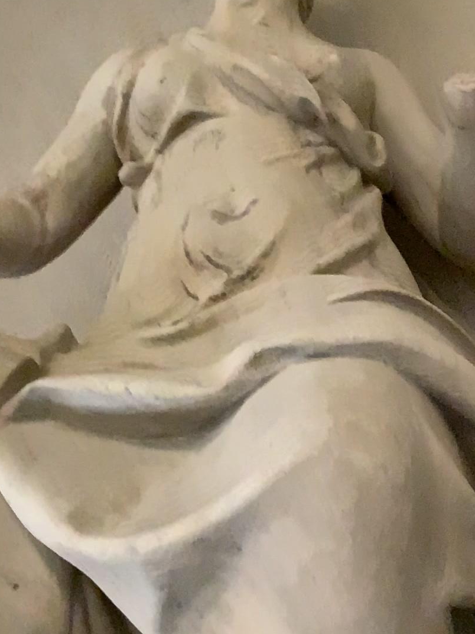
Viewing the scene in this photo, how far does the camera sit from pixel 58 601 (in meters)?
1.22

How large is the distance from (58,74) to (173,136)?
3.85 ft

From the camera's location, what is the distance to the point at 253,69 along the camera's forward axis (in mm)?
2122

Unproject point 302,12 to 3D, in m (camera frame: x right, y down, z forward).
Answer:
(0.21, -0.99, 3.07)

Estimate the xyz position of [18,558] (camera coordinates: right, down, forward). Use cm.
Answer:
(-28, 31, 124)

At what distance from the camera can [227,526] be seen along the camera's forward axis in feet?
3.43

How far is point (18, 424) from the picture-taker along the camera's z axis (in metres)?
1.42

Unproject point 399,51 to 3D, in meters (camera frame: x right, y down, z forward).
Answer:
(0.50, -0.82, 2.91)

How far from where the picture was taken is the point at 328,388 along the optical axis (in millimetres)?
1141

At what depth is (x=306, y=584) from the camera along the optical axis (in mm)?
1035

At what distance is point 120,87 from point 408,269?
87 centimetres

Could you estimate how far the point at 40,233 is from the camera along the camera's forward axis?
87.2 inches

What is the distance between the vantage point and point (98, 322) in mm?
1903

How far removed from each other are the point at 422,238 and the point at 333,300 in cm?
97

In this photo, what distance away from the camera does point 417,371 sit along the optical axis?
4.04 feet

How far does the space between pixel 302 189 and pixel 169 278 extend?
13.1 inches
